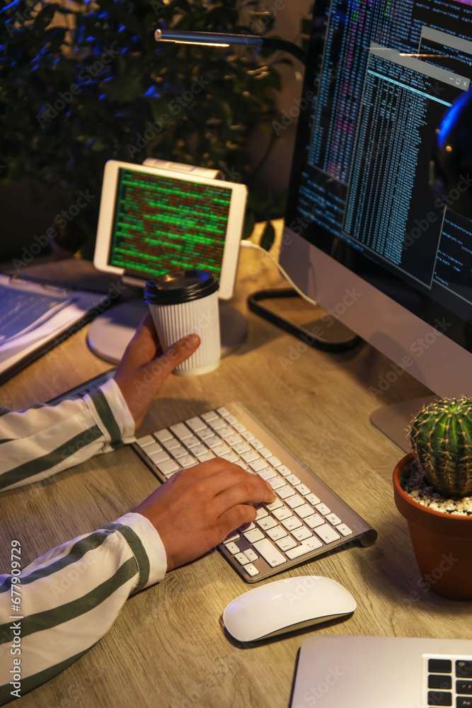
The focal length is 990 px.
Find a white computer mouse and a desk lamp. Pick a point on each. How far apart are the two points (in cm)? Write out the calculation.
White computer mouse: pixel (286, 607), depth ~ 80.6 cm
Desk lamp: pixel (335, 329), depth ~ 117.5 cm
Difference across the image ~ 24.7 cm
Depth difference = 117.5 - 80.6 = 36.9 cm
Straight-line distance = sqrt(difference across the image**2 + depth difference**2) = sqrt(24.7**2 + 36.9**2) = 44.4 cm
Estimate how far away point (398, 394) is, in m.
1.058
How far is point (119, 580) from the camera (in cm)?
82.6
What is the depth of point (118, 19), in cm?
114.2
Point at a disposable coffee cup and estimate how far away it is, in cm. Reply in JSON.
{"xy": [187, 316], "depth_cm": 104.4}
